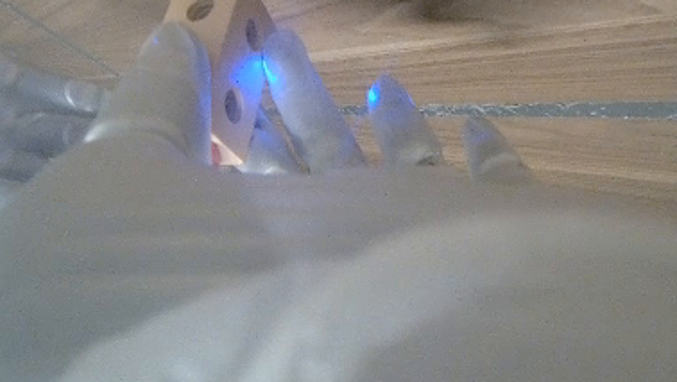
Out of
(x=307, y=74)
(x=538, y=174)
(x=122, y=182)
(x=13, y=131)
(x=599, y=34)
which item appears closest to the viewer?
(x=122, y=182)

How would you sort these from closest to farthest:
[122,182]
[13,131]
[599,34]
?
[122,182]
[599,34]
[13,131]

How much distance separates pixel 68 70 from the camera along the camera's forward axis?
1.970ft

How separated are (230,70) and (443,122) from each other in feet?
0.79

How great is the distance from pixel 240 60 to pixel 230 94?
1.2 centimetres

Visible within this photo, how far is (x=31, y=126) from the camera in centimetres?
22.2

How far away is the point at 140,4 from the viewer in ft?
1.08

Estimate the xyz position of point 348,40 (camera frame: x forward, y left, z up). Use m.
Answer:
(0.270, -0.007, 0.096)

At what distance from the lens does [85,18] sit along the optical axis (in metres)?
0.40

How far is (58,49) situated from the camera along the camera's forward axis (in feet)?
1.70

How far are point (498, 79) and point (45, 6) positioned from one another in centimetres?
44.7

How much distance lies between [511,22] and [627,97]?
8.5 cm

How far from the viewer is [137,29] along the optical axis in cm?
37.7

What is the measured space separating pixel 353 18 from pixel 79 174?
0.21 metres

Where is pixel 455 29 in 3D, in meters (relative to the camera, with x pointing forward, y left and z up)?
(0.222, -0.068, 0.085)

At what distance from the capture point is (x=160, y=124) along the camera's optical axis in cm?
8.0

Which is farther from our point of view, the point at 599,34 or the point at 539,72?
the point at 539,72

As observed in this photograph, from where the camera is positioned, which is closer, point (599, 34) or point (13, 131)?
point (599, 34)

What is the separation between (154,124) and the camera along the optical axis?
8.0 centimetres

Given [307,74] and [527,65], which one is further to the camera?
[527,65]

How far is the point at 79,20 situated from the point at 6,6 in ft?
0.40

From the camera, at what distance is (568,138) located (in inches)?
11.26

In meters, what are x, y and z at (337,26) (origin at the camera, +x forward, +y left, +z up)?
(0.258, 0.000, 0.101)
